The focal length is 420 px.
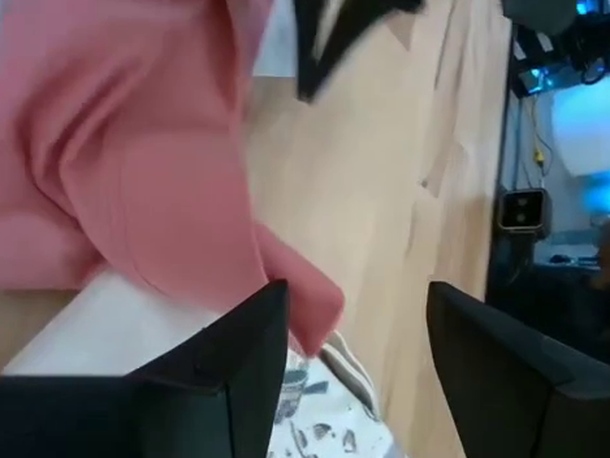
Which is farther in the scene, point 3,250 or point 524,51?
point 524,51

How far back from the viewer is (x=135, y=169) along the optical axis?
0.543 feet

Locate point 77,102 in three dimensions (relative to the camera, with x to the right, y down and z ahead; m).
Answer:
(-0.085, -0.047, 0.160)

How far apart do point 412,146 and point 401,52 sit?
7.8 cm

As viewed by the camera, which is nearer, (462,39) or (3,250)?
(3,250)

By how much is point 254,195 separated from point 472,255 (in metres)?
0.258

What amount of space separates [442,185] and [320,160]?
0.154 m

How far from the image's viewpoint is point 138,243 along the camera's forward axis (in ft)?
0.526

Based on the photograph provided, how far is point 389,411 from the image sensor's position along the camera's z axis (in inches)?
11.47

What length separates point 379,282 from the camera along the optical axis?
29.6 cm

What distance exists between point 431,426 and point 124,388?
0.341 meters

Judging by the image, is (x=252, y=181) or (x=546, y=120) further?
(x=546, y=120)

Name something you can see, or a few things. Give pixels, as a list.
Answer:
- pink cloth [314,312]

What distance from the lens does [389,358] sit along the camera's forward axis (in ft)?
0.974

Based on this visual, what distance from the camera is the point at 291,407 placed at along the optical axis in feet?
0.682

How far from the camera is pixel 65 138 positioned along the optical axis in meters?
0.159

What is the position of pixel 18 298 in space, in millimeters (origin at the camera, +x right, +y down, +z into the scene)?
(-102, 25, 152)

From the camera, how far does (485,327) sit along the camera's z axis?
76 mm
